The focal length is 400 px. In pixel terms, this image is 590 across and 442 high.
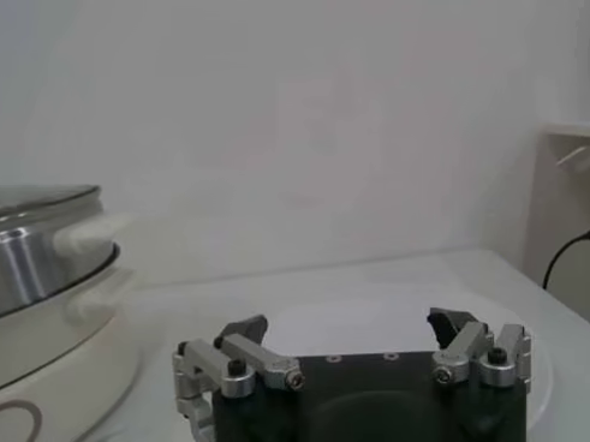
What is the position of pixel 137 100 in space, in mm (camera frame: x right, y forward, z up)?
(-260, 684, 201)

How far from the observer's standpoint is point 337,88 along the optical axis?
0.674 meters

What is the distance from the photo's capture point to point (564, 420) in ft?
1.032

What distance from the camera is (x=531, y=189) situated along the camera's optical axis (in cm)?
72.1

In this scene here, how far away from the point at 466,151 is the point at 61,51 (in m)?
0.701

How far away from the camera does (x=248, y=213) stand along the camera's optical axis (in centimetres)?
73.6

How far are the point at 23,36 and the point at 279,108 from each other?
0.412 m

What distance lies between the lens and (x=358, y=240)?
0.749 m

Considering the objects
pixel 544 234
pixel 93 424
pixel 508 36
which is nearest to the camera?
pixel 93 424

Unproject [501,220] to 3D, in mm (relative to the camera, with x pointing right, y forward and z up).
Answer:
(403, 738, 1)

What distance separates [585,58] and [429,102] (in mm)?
288

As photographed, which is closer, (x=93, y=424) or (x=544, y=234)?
(x=93, y=424)

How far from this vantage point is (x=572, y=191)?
71.8cm

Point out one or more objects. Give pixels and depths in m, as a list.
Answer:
- steamer (12,257): 0.335 m
- bare white plate (403,316): 0.511 m

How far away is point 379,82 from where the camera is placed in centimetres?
67.0

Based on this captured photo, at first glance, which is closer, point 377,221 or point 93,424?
point 93,424

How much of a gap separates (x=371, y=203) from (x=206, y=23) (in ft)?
1.344

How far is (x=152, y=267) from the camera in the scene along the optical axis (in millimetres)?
767
